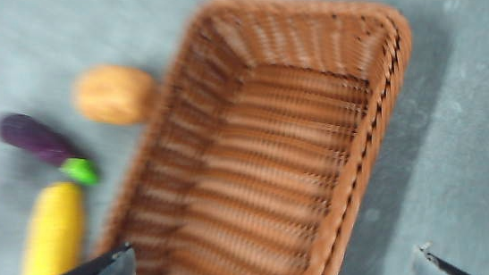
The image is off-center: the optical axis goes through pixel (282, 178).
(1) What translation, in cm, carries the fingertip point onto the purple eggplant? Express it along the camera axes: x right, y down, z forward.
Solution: -28.4, -7.8, 30.8
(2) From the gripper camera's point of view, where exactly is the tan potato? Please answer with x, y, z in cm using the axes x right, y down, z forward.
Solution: -16.0, -7.9, 38.2
